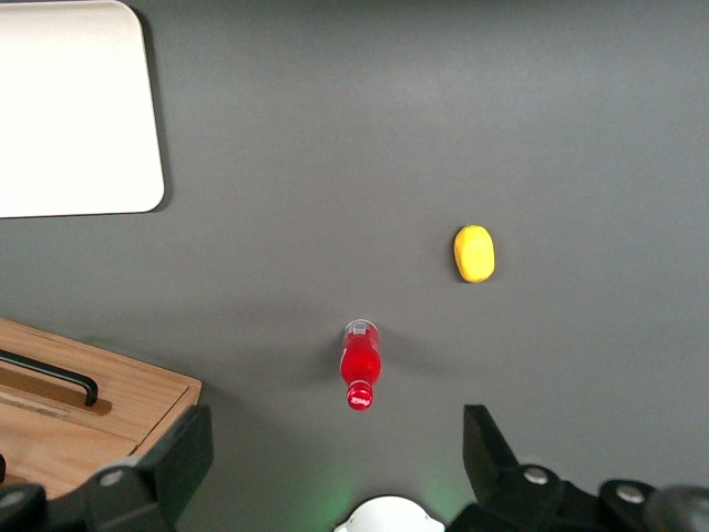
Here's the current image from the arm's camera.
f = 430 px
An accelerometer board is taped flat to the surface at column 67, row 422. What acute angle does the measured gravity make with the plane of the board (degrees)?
5

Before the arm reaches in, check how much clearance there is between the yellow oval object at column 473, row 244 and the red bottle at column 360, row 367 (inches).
5.6

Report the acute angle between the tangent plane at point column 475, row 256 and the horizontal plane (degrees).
3

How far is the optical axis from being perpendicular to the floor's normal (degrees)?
77

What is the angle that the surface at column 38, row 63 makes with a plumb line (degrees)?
90

